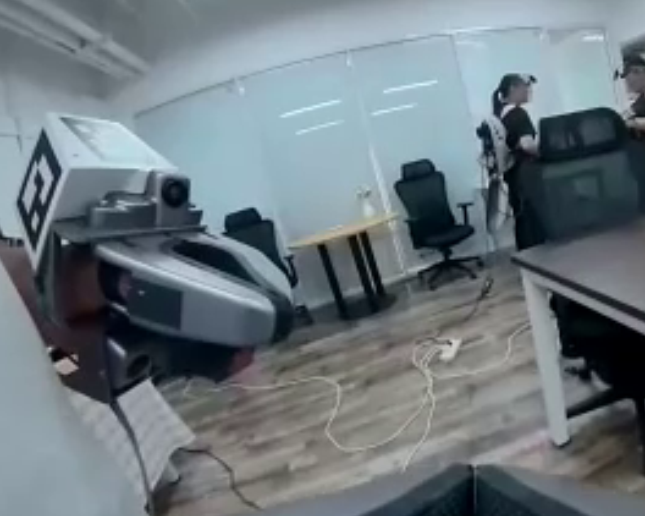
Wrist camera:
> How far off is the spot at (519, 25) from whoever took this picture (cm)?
around 331 cm
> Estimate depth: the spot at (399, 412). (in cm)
around 172 cm
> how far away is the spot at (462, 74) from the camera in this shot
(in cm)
around 346 cm
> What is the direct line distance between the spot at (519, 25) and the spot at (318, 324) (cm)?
around 375 cm
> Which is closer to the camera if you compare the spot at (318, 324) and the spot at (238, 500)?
the spot at (238, 500)
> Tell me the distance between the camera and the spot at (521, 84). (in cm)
around 231 cm
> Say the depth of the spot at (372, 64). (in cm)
around 349 cm
